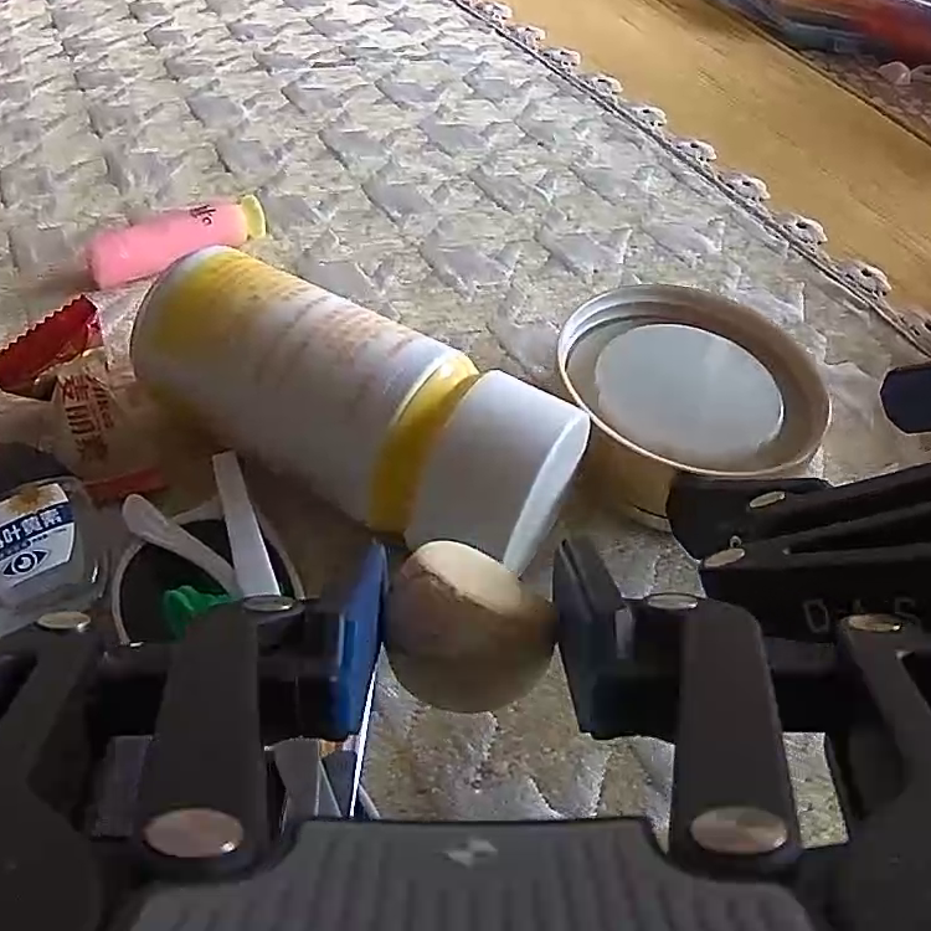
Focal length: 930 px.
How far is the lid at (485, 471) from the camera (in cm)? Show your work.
Actual size ~ 3.0 cm
Endpoints: (430, 447), (560, 504)
Apparent size = sqrt((560 - 430)**2 + (504 - 447)**2) = 142 px
Depth = focal length * actual size / apparent size = 930 * 3.0 / 142 = 19.6 cm
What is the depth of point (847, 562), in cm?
12.6
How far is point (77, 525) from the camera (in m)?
0.186
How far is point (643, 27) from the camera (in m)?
0.540
